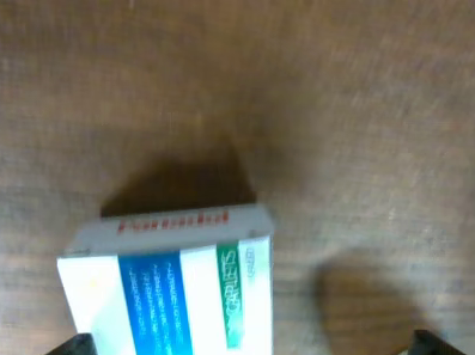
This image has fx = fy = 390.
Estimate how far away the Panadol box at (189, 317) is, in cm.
9.9
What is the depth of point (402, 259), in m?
0.134
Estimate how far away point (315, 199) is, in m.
0.122
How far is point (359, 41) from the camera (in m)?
0.106
